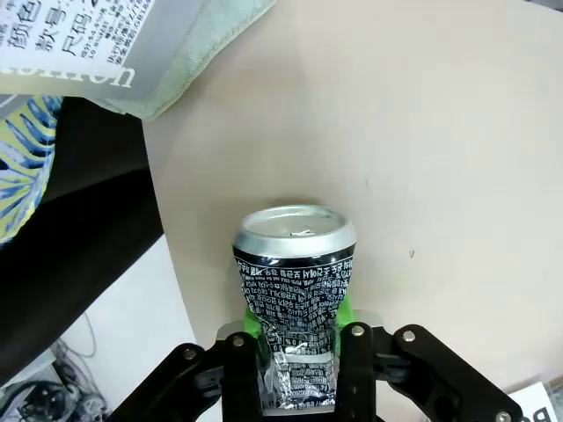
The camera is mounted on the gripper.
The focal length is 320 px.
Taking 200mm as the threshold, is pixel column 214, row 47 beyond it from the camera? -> nope
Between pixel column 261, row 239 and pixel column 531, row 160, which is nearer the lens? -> pixel column 261, row 239
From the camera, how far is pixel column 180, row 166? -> 157mm
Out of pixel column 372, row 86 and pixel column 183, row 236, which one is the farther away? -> pixel column 183, row 236
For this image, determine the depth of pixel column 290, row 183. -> 157mm
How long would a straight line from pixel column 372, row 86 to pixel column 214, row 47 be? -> 78mm
